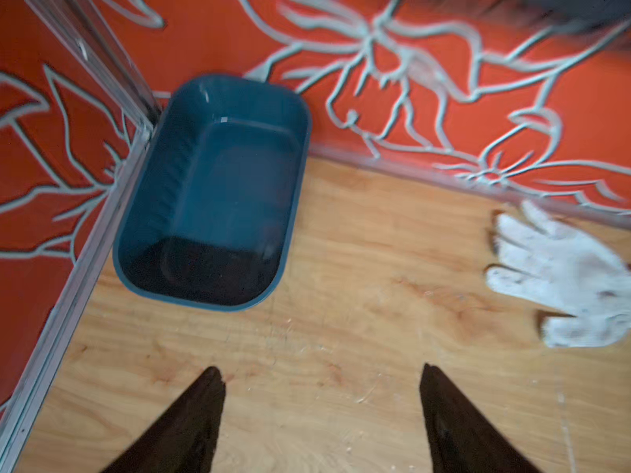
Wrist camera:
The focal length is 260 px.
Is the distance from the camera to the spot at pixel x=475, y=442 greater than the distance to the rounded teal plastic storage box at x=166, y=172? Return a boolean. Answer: False
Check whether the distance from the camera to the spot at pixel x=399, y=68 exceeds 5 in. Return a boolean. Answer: True
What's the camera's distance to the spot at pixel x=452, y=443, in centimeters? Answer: 7.5
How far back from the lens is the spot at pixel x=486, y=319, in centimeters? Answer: 31.7
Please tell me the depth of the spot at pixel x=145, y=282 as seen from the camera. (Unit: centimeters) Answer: 27.4
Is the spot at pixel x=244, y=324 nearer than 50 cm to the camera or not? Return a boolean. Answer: True
